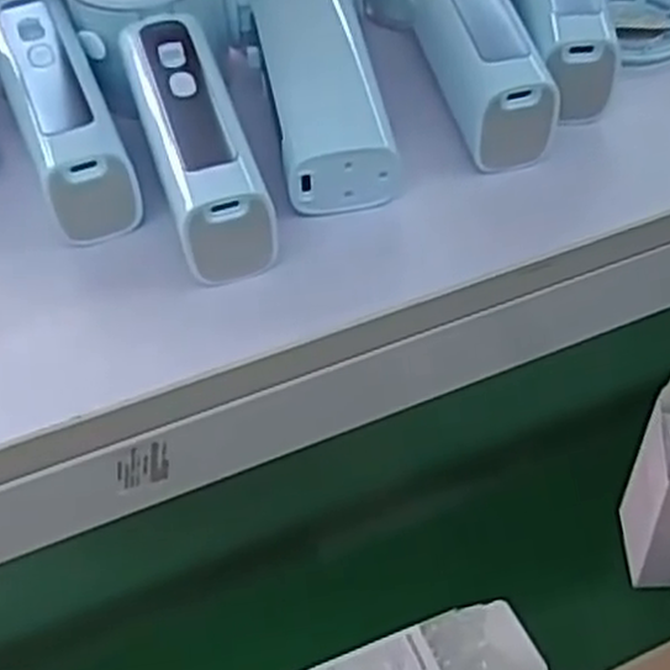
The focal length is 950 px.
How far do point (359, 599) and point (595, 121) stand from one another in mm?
638

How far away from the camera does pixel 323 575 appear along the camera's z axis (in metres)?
0.931

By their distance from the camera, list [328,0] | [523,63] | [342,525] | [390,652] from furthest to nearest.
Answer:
[342,525], [390,652], [328,0], [523,63]

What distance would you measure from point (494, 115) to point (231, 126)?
0.301 ft

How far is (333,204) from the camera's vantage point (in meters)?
0.344

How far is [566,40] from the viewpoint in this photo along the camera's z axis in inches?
13.80

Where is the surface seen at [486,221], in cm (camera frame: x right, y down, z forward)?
(5.7, -4.3, 35.7)

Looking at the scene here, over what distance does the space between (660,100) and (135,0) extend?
21.1cm

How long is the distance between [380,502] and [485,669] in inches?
10.85

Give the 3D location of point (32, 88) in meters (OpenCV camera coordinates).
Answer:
(-0.106, -0.087, 0.341)

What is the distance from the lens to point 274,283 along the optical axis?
350 millimetres

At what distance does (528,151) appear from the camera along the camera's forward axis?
345 mm

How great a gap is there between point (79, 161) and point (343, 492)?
642 mm

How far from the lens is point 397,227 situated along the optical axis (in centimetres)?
35.5

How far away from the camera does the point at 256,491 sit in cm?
93.3

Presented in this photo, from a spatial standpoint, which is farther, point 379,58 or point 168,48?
point 379,58

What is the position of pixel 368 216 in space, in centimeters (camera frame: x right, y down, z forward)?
(1.3, -4.4, 35.9)

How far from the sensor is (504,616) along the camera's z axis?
707 mm

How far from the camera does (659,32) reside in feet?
1.321

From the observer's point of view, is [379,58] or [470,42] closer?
[470,42]

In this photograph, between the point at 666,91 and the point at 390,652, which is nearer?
the point at 666,91

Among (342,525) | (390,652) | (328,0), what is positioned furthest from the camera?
(342,525)

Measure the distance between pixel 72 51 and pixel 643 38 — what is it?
0.766 feet
